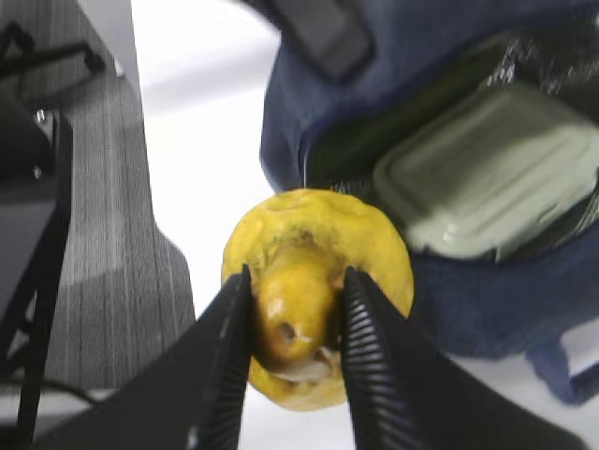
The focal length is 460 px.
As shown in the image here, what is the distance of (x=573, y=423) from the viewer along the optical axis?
11.36 inches

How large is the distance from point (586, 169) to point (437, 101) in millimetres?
111

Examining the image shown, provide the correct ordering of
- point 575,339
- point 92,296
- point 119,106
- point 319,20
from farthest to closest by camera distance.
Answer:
point 119,106 → point 92,296 → point 575,339 → point 319,20

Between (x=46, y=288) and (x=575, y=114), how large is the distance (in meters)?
0.48

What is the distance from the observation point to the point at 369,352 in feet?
0.30

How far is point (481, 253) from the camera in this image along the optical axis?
11.66 inches

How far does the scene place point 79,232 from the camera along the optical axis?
152.8cm

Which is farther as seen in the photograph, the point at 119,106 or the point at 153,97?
the point at 119,106

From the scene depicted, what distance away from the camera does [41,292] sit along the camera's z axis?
450mm

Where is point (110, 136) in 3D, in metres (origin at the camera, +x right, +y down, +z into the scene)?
(-0.723, -0.270, 1.751)

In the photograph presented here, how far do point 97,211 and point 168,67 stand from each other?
3.775ft

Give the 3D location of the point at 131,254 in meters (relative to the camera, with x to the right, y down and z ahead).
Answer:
(-0.530, 0.145, 1.437)

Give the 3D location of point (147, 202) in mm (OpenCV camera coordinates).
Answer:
(-515, -19, 1537)

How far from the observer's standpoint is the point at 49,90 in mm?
1975

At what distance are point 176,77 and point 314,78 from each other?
379mm

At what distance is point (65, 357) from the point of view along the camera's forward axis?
1.30 m

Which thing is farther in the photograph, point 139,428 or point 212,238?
point 212,238

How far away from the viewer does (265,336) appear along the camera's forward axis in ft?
0.36

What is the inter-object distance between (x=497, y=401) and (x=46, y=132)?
50.8cm

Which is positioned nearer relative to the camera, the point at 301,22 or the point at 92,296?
the point at 301,22

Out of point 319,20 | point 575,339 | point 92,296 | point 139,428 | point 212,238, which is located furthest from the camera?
point 92,296

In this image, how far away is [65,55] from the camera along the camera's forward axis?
76.59 inches

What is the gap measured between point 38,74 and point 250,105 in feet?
6.46
